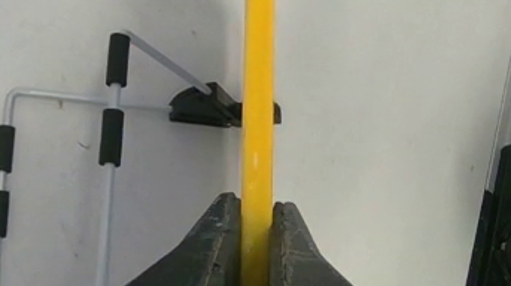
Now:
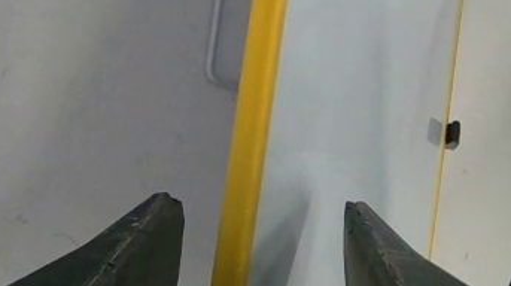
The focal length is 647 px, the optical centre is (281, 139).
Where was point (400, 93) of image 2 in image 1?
out of view
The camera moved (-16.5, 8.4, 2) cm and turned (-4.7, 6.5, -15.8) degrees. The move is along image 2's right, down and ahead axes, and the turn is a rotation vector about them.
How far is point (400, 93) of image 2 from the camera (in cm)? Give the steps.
Same point in image 1: out of view, so can't triangulate
Depth by eye ≈ 23.9 cm
